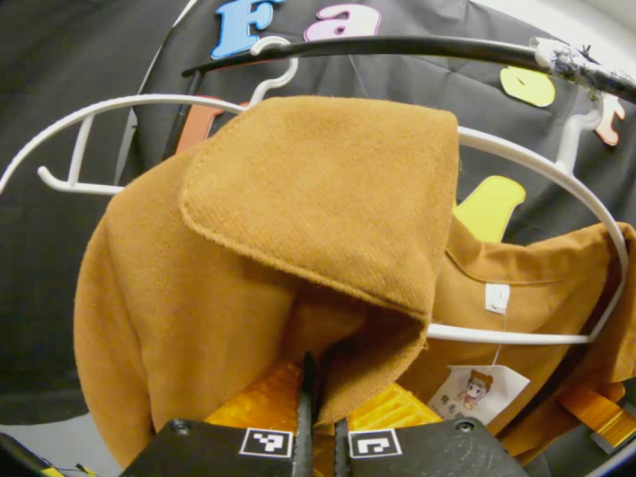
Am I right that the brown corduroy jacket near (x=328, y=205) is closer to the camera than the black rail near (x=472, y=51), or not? Yes.
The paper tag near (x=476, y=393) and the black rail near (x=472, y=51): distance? Roughly 20.2 cm in a straight line.
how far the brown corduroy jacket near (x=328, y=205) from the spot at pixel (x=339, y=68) ~69.0 cm
